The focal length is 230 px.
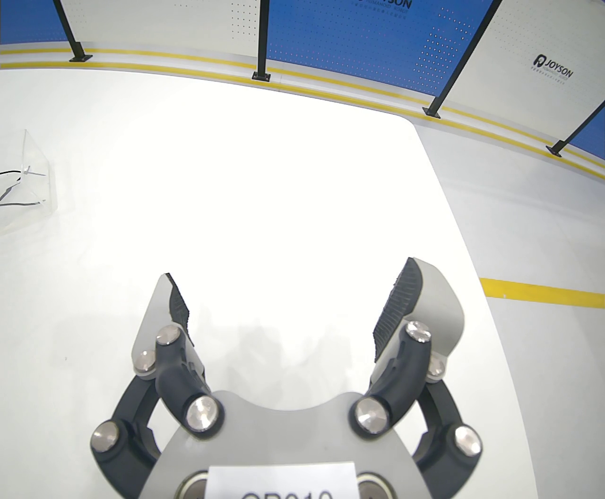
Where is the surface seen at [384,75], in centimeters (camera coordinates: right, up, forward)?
(63.3, 120.7, 148.9)

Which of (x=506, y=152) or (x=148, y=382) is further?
(x=506, y=152)

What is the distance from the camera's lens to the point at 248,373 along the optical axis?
17.1 cm

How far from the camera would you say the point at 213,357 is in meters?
0.174

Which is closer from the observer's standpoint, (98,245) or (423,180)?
(98,245)

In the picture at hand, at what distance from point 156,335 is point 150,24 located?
2.038m

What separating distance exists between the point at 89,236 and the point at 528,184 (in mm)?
2321

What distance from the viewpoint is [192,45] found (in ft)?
4.543

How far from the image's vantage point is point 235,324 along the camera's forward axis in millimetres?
189

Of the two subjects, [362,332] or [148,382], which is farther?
[362,332]

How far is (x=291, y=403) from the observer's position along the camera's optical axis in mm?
163

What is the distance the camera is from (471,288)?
23.1cm

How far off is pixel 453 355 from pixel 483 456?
7.2 cm

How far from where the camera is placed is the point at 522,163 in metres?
1.643

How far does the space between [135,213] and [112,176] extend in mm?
75

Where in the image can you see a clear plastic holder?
[36,163]

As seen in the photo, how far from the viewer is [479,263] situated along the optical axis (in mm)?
1036

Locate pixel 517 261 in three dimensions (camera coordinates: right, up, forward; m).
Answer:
(1.133, -0.054, 1.080)
